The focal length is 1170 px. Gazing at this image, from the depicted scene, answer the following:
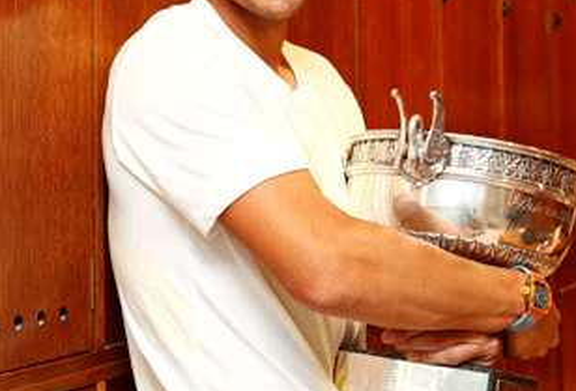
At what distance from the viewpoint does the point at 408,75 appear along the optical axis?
239 centimetres

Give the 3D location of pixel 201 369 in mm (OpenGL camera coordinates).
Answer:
(-107, -215, -1450)

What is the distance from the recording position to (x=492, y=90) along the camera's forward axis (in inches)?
110

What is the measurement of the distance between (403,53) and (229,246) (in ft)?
3.40

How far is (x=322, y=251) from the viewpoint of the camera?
1.29 metres

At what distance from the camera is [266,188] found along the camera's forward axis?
1.29 metres

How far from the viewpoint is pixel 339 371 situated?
1.57m

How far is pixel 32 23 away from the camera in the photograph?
4.82 feet

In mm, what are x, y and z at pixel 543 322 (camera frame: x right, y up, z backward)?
(339, -169, -1553)

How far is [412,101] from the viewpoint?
2409mm

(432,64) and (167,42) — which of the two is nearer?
(167,42)

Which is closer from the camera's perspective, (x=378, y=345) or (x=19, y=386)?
(x=19, y=386)

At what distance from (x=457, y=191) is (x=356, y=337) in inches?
14.1

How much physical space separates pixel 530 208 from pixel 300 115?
350 millimetres

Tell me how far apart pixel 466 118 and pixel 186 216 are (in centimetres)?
143

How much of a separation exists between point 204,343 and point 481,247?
36 centimetres

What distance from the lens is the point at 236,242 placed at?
1.44 meters

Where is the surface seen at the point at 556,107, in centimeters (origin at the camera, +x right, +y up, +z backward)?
(74, 24, -321)

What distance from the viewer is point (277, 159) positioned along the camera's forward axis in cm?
129

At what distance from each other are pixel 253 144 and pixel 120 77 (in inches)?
10.2
